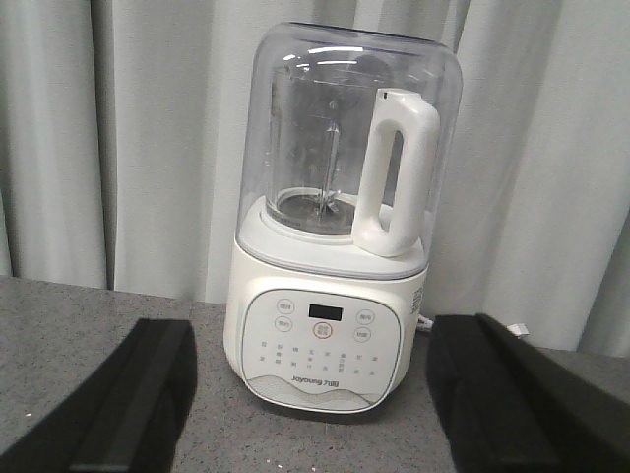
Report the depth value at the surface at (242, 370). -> That's 47.2 cm.
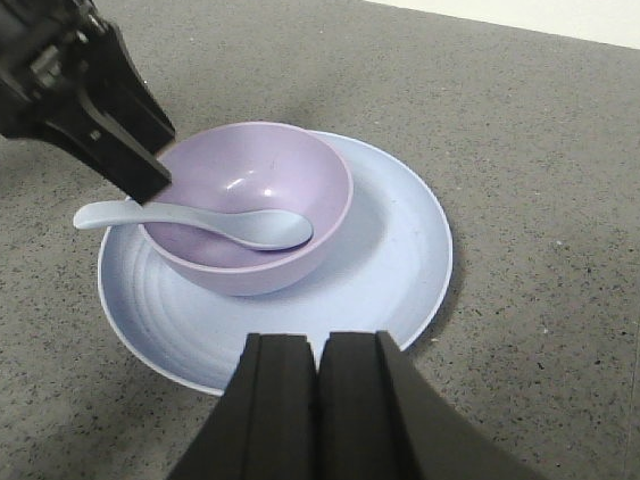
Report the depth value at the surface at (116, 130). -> That's 27.4 cm.
